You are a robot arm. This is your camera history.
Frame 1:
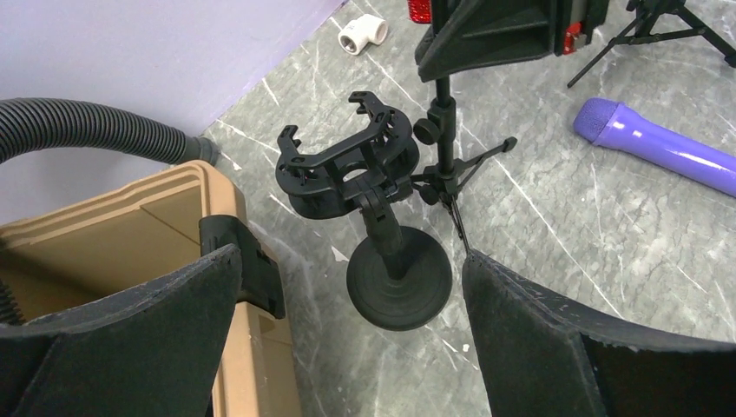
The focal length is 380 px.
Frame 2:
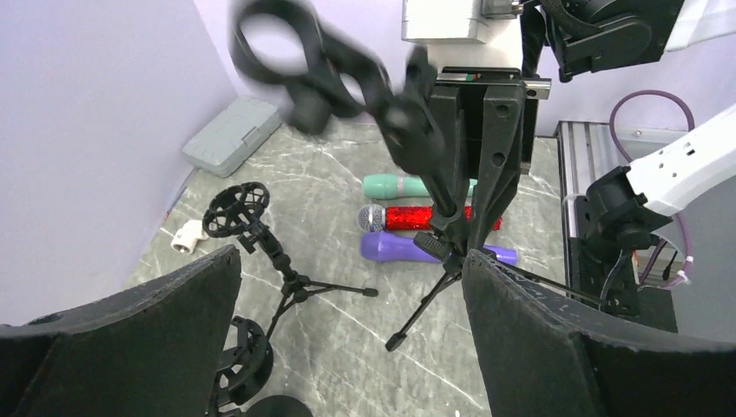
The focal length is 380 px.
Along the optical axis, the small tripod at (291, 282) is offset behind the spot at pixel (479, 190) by 26.8 cm.
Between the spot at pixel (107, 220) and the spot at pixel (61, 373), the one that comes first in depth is the spot at pixel (61, 373).
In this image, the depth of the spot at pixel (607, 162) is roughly 66.7 cm.
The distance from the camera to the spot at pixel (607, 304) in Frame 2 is 50.9 cm.
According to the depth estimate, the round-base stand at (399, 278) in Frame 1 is 37.9 cm from the camera.
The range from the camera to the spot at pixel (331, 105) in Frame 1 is 51.7 cm.
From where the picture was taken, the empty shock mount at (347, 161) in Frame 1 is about 24.9 cm away.
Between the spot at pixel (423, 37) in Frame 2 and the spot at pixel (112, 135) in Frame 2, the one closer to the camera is the spot at pixel (423, 37) in Frame 2.
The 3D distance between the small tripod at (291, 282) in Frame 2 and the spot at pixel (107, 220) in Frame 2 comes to 35.0 cm.
